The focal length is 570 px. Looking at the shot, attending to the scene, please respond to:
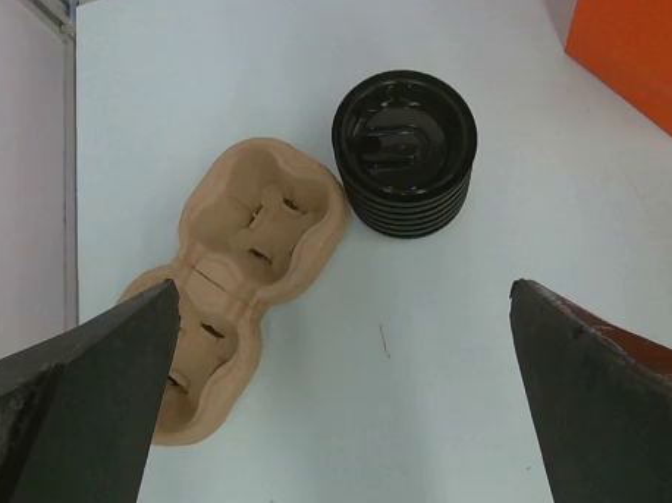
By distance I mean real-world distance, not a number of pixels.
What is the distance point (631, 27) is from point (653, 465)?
355mm

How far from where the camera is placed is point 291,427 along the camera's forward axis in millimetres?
409

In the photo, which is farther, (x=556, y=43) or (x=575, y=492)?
(x=556, y=43)

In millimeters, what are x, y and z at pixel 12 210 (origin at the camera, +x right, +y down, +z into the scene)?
(-268, -34, 476)

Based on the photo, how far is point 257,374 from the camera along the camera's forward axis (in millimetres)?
424

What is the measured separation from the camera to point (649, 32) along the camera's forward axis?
346 millimetres

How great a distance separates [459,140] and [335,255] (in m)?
0.134

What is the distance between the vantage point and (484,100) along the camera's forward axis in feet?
1.443

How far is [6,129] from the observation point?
0.489 metres

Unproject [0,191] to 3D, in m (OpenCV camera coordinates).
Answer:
(-0.273, -0.049, 0.468)

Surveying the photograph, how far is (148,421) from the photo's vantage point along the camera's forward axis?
13.0 centimetres

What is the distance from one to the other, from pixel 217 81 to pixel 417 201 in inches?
9.85

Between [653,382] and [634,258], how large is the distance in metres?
0.343

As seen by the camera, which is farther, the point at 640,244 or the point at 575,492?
the point at 640,244

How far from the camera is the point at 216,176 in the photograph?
1.324 feet

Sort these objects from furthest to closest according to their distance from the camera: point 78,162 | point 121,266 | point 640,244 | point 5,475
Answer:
point 78,162, point 121,266, point 640,244, point 5,475

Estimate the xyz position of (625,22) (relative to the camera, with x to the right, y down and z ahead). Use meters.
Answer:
(0.187, -0.148, 0.357)

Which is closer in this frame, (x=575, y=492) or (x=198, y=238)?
(x=575, y=492)

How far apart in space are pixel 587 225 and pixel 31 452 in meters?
0.387

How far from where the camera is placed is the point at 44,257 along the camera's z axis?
0.497 meters

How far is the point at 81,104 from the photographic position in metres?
0.529

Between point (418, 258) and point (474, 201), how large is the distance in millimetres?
60

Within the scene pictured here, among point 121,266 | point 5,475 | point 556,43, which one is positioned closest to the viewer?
point 5,475
